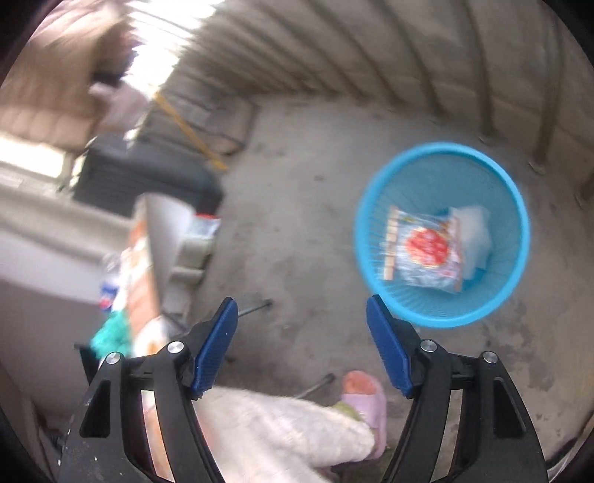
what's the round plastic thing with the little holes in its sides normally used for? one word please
storage
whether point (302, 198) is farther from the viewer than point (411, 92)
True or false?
True.
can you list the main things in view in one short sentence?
there's a blue basket with plastic packets in it, a foot in a pink sandal, some white cloth, a dark bin-like container and black gripper jaws with blue pads on a concrete floor.
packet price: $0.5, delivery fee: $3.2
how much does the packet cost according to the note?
the packet costs $0.5.
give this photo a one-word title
errand
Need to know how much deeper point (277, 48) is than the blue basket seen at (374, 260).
25.9 centimetres more distance.
